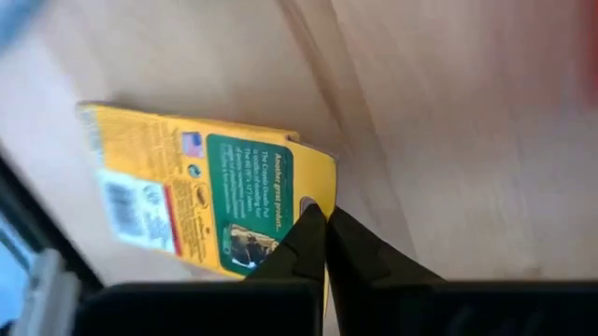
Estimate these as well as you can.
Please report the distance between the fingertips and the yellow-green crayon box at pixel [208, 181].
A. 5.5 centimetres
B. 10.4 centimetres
A.
